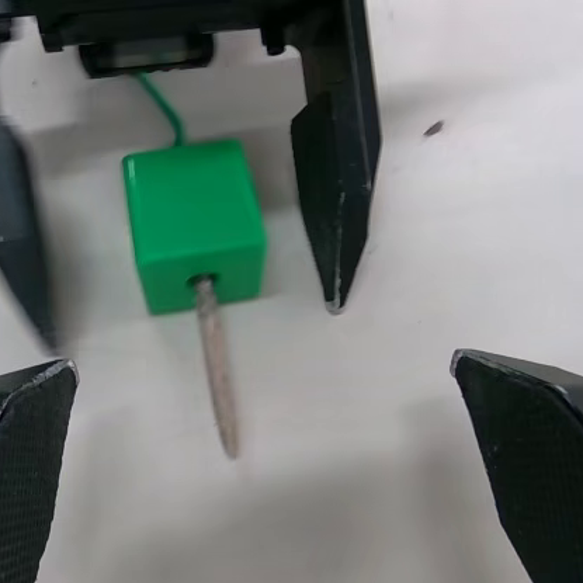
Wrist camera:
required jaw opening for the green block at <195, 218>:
28 mm
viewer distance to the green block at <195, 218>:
118 mm
